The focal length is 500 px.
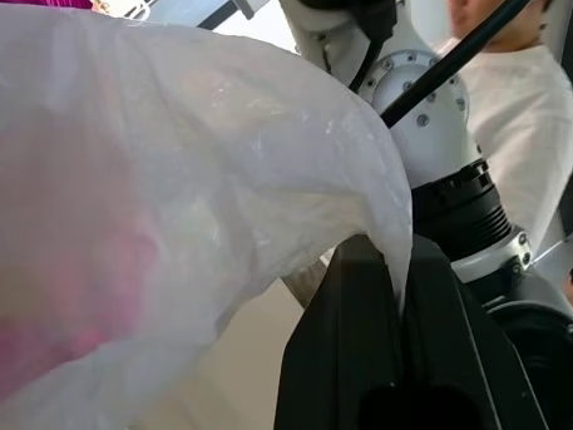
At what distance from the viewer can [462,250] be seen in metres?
0.221

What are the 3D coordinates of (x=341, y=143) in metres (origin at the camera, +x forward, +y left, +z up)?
(0.085, -0.010, 0.012)

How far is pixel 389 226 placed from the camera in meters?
0.079

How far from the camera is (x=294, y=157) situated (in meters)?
0.093

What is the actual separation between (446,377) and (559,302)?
7.09 inches

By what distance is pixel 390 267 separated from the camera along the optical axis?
3.00 inches

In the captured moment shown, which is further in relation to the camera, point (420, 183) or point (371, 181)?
point (420, 183)

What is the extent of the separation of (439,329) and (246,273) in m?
0.066

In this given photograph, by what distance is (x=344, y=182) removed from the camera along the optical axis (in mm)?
85

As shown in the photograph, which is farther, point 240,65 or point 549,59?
point 549,59

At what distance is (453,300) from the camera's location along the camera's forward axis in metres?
0.069

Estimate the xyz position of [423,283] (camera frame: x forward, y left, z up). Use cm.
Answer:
(7.2, -2.0, -1.0)

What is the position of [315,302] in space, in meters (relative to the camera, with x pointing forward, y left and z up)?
(0.074, -0.004, -0.013)

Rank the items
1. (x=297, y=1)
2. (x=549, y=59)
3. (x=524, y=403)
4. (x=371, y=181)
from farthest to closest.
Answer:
(x=549, y=59) > (x=297, y=1) > (x=371, y=181) > (x=524, y=403)

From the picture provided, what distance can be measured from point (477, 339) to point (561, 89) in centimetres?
98.2

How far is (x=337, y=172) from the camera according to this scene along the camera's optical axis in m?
0.086

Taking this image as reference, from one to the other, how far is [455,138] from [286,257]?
0.133 metres

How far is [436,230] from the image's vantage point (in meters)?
0.221

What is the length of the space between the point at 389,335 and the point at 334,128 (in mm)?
38

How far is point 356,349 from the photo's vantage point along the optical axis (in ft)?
0.213

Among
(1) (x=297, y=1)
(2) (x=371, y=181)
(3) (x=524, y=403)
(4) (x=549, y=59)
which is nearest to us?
(3) (x=524, y=403)

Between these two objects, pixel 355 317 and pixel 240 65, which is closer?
pixel 355 317

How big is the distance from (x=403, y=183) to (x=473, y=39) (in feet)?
0.323
